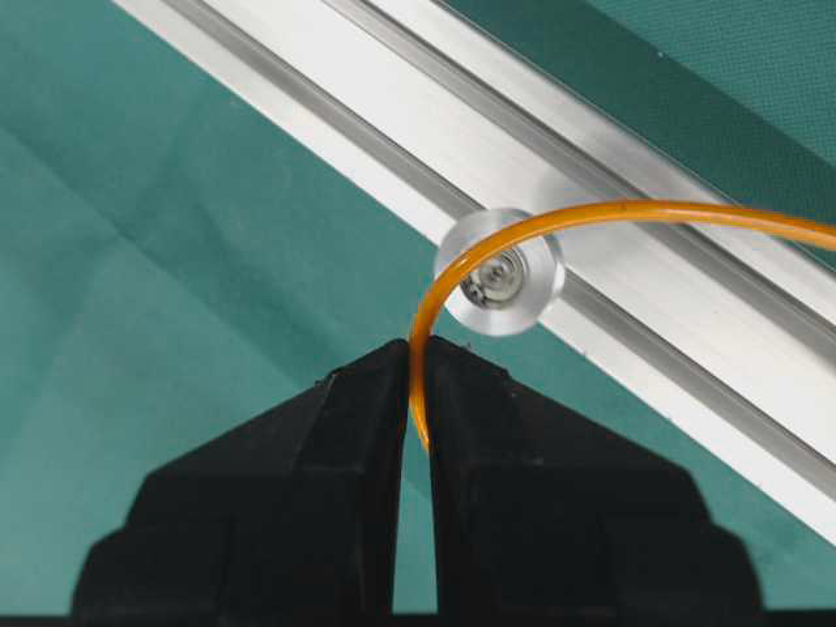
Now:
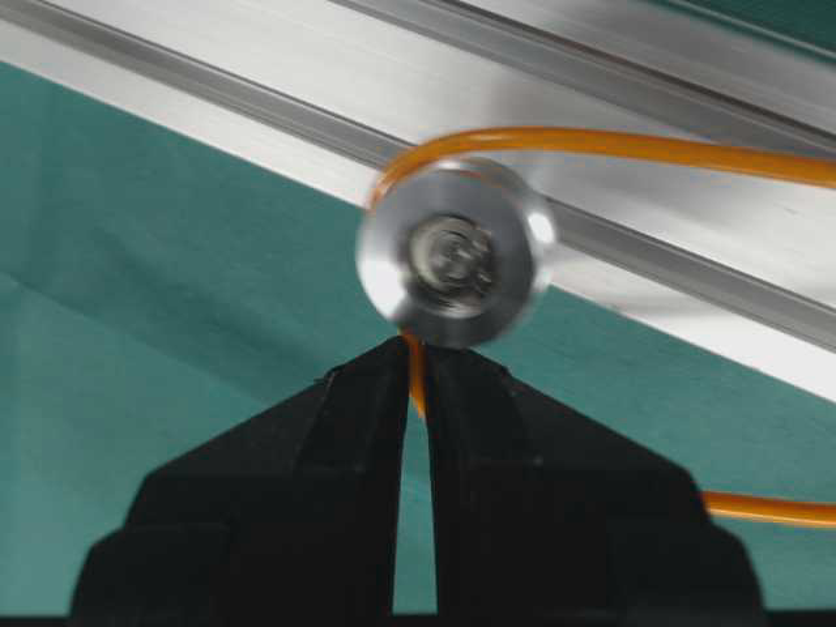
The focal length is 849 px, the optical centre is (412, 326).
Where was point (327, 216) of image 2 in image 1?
[386, 242]
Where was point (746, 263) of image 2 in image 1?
[680, 341]
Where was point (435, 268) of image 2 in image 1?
[483, 280]
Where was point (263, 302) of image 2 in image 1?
[313, 295]
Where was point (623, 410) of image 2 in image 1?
hidden
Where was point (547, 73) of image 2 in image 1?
[582, 181]
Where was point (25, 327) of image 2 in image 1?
[105, 267]
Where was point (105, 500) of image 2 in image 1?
[115, 430]
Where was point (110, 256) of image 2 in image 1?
[201, 229]
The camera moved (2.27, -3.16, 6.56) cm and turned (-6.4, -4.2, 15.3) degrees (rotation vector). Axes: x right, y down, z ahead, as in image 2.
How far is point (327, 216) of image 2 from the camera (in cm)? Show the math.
Same point in image 1: (386, 242)
Lens distortion: small
With the camera's turn undone = (386, 242) rotated by (6.4, 4.2, -15.3) degrees = (413, 148)
Parallax in x = 413 - 327 = 86 px
Pixels from centre = 413 - 412 = 1 px
Depth = (focal length × move right - pixels from centre × move ahead) / parallax = (849 × 2.27 - 1 × 6.56) / 86 = (1927.23 - 6.56) / 86 = 1920.67 / 86 = 22.3 cm
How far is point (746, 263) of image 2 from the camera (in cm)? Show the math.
Same point in image 1: (680, 341)
Lens distortion: small
With the camera's turn undone = (680, 341) rotated by (6.4, 4.2, -15.3) degrees = (734, 164)
Parallax in y = 164 - 263 = -99 px
Pixels from centre = 164 - 326 = -162 px
Depth = (focal length × move down - pixels from centre × move ahead) / parallax = (849 × (-3.16) - (-162) × 6.56) / (-99) = (-2682.84 - (-1062.72)) / (-99) = -1620.12 / (-99) = 16.4 cm
